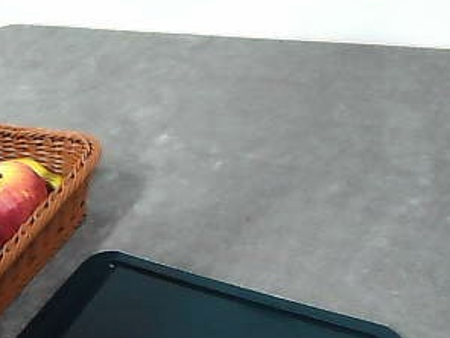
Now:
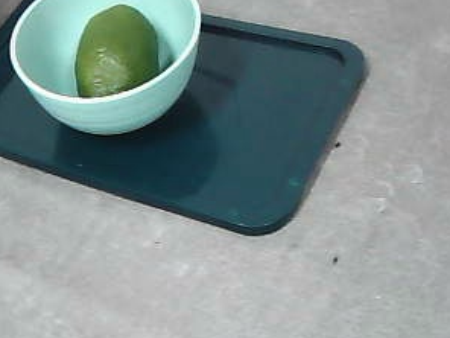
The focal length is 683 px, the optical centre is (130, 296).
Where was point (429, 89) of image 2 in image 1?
out of view
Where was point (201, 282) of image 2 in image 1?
out of view
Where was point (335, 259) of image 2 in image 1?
out of view
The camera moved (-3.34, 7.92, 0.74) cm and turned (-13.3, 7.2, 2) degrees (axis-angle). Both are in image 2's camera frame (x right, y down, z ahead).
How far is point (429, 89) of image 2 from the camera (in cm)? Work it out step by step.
Match in image 1: out of view, so can't triangulate
Estimated depth ≈ 44.3 cm
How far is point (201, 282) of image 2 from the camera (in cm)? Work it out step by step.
Match in image 1: out of view, so can't triangulate
Estimated depth ≈ 39.6 cm
